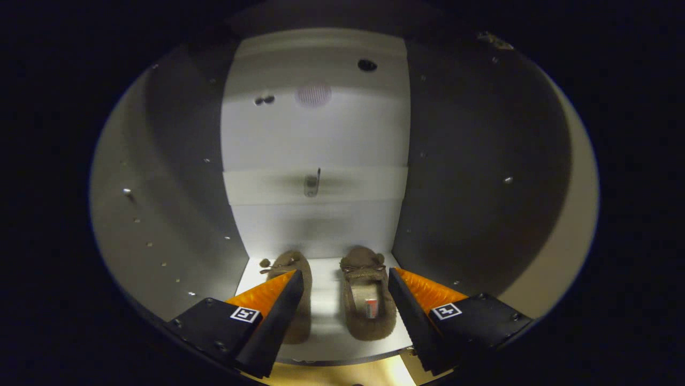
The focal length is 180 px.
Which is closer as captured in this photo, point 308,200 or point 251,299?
point 251,299

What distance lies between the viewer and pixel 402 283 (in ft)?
0.37

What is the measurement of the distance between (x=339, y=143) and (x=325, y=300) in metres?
0.31

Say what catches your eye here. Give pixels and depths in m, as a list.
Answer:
- shoe cabinet [316,134]: 0.267 m
- square marker [245,314]: 0.061 m
- bottom shelf [326,300]: 0.256 m

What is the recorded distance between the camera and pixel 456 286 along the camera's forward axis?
6.89 inches

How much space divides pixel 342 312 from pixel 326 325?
0.127 ft

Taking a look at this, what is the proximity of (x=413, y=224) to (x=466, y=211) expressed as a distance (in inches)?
5.28

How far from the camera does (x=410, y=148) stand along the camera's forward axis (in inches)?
11.57

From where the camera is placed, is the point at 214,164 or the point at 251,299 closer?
the point at 251,299

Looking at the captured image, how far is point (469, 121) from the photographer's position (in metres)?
0.15

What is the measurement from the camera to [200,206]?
190mm

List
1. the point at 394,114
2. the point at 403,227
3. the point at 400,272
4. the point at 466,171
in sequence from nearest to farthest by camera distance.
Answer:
the point at 400,272 → the point at 466,171 → the point at 394,114 → the point at 403,227

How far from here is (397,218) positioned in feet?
1.17

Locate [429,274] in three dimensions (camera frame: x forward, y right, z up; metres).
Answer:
(0.241, 0.137, -0.139)

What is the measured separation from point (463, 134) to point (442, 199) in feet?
0.35

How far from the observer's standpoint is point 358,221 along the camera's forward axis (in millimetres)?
340

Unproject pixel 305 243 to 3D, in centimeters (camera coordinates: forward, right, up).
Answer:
(34.6, -8.5, -10.3)

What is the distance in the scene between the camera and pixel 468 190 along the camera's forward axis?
170 mm
